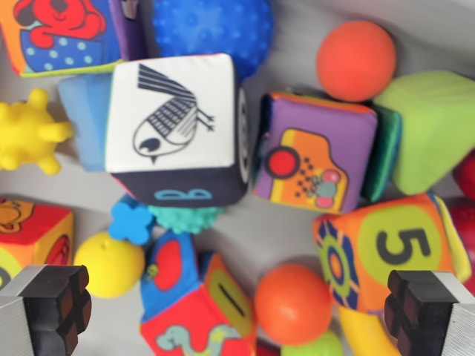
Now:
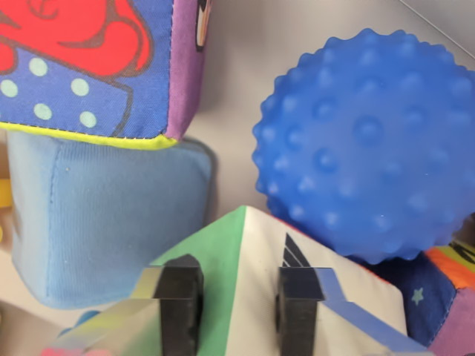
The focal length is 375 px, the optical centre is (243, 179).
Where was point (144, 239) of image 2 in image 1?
hidden
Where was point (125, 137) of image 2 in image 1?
[105, 63]
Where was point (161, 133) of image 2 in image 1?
[119, 57]
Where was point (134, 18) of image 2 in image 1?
[95, 10]
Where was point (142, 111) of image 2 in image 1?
[109, 49]
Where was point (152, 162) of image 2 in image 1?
hidden
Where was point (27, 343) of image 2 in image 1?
[93, 225]
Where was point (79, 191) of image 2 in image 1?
[96, 107]
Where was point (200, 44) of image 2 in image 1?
[128, 16]
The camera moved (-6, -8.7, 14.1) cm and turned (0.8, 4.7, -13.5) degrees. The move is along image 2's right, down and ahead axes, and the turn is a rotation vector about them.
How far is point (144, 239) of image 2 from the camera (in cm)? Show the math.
Same point in image 1: hidden, so can't triangulate
Depth by eye ≈ 17.1 cm
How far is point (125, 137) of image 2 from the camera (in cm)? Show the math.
Same point in image 1: (105, 63)
Lens distortion: small
With the camera's turn undone = (105, 63) rotated by (-0.8, -4.7, 13.5) degrees = (102, 32)
Shift in y = 32 - 137 = -105 px
Pixels from centre = 32 - 179 = -147 px
Depth = (focal length · move down - pixels from centre · move ahead) / shift = (375 · (-8.7) - (-147) · 14.1) / (-105) = (-3262.5 - (-2072.7)) / (-105) = -1189.8 / (-105) = 11.3 cm
